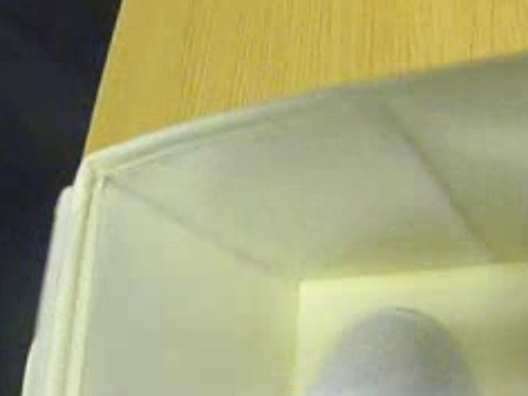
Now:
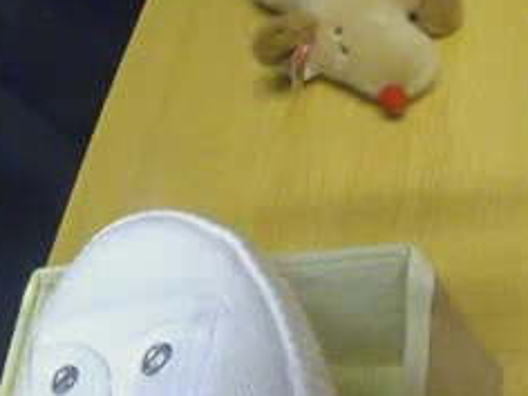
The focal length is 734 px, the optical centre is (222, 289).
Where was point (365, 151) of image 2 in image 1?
[476, 6]
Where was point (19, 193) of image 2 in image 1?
[22, 147]
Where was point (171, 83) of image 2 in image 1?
out of view
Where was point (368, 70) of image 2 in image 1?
out of view
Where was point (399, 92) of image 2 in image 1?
out of view
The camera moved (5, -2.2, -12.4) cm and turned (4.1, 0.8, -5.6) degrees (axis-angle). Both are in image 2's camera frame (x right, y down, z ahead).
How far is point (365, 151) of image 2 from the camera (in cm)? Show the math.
In image 1: (476, 6)
Lens distortion: too large to triangulate
Estimated depth ~ 49.5 cm
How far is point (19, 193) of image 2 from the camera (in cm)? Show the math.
In image 1: (22, 147)
Lens distortion: too large to triangulate
Estimated depth ~ 100.8 cm
